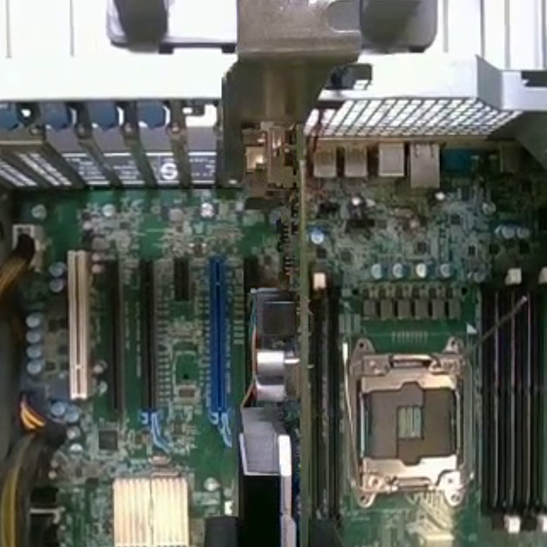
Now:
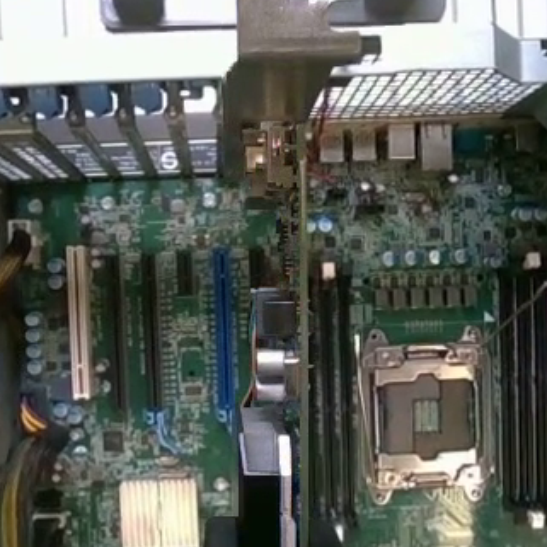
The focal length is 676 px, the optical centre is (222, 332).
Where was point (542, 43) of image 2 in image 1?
[523, 74]
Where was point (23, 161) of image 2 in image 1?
[29, 168]
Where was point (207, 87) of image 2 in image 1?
[208, 106]
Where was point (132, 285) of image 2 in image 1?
[130, 290]
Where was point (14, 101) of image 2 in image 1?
[25, 113]
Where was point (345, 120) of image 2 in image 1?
[338, 137]
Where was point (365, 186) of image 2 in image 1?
[356, 201]
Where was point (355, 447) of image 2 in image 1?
[341, 451]
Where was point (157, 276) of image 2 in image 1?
[155, 282]
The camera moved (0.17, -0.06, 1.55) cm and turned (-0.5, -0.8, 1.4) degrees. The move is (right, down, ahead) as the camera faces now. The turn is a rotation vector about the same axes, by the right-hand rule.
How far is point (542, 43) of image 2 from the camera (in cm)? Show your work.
In image 1: (523, 74)
Lens distortion: small
With the camera's turn undone = (523, 74) rotated by (0.5, 0.8, -1.4) degrees = (529, 58)
Parallax in y = 58 − 43 = 15 px
Pixels from centre = 58 − 332 = -274 px
Depth = (focal length × move down − pixels from centre × move ahead) / parallax = (676 × (-0.06) − (-274) × 1.55) / 15 = (-40.56 − (-424.7)) / 15 = 384.14 / 15 = 25.6 cm
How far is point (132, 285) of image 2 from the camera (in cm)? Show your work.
In image 1: (130, 290)
Lens distortion: small
With the camera's turn undone = (130, 290) rotated by (0.5, 0.8, -1.4) degrees = (138, 286)
Parallax in x = 138 − 132 = 6 px, too small to triangulate
Depth by eye ≈ 38.3 cm
